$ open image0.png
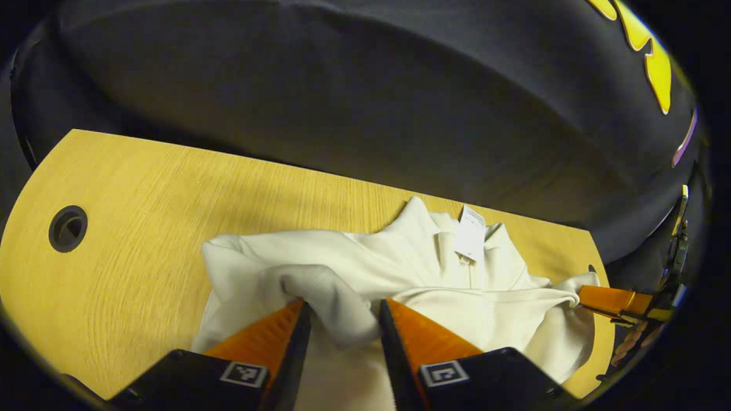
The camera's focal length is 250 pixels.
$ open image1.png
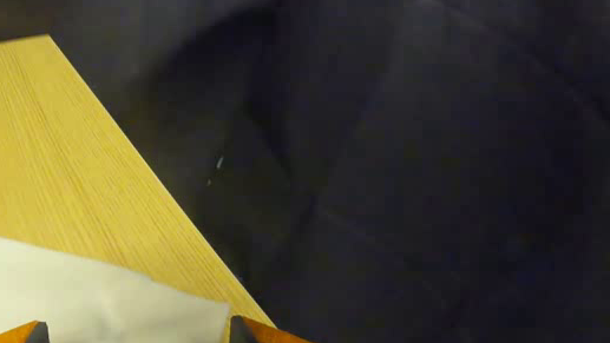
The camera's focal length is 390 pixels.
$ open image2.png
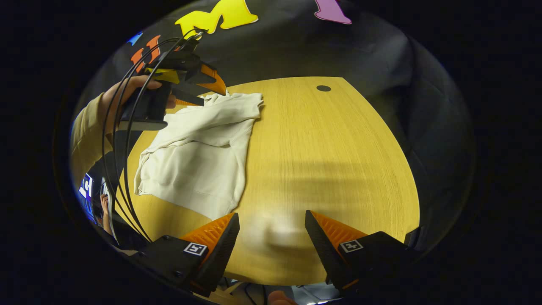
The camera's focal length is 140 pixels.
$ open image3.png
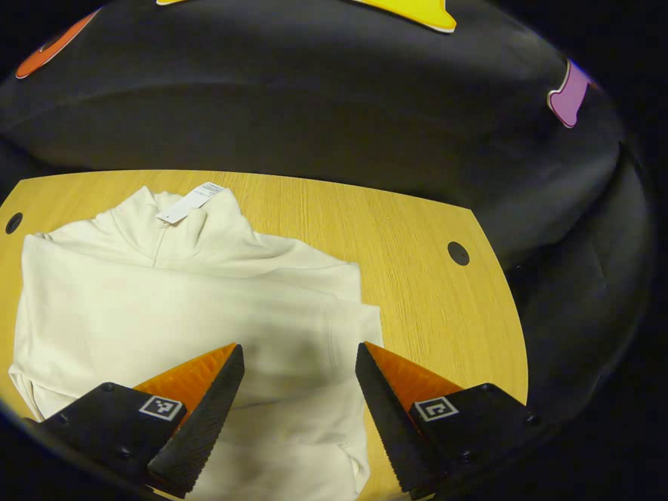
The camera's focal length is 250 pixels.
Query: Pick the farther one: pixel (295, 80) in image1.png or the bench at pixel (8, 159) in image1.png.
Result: pixel (295, 80) in image1.png
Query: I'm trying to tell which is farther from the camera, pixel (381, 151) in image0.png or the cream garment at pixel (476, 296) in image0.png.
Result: Pixel (381, 151) in image0.png is further away.
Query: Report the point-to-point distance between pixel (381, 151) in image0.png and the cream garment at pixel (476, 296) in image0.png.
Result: They're about 18.8 centimetres apart.
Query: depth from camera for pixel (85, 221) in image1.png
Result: 20.6 centimetres, roughly.
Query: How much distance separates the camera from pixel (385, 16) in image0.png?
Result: Roughly 13.8 centimetres.
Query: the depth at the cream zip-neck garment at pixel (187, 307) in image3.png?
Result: I'd say 22.2 centimetres.
